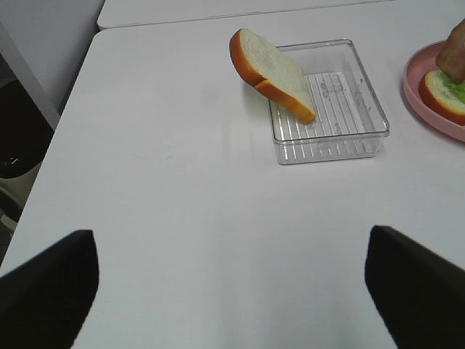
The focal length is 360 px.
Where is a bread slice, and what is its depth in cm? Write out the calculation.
Pixel: (264, 67)
Edge pixels: (229, 41), (313, 103)
Size in the image = √((313 - 229)² + (103 - 41)²) = 104 px
Actual size ≈ 14.0 cm
Distance from the camera = focal length · actual size / size in the image = 360 · 14.0 / 104 = 48.5 cm
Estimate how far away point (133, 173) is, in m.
0.459
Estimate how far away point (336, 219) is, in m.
0.391
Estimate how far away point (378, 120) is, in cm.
43.1
